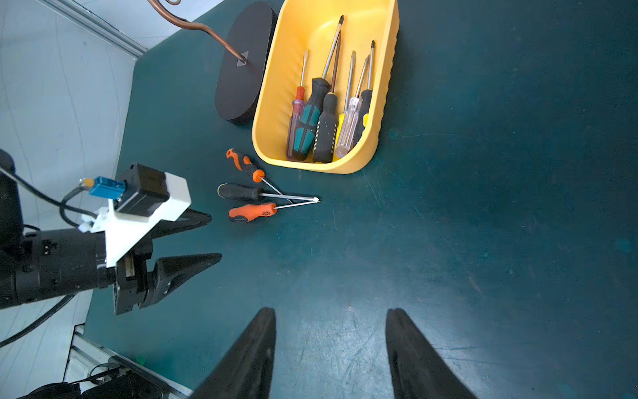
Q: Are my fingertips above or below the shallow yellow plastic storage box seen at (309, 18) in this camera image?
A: The fingertips appear below the shallow yellow plastic storage box seen at (309, 18) in the camera image.
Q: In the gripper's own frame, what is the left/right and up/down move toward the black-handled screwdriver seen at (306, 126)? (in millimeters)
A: The gripper should go 22 mm left and 30 mm up.
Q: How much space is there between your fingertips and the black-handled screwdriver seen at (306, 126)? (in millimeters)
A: 256 mm in a straight line.
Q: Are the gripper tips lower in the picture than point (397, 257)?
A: Yes.
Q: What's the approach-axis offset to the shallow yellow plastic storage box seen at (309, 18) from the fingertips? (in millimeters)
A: 349 mm more.
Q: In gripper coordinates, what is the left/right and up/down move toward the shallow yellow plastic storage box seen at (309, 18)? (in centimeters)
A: Shift 2.1 cm left and 16.1 cm up.
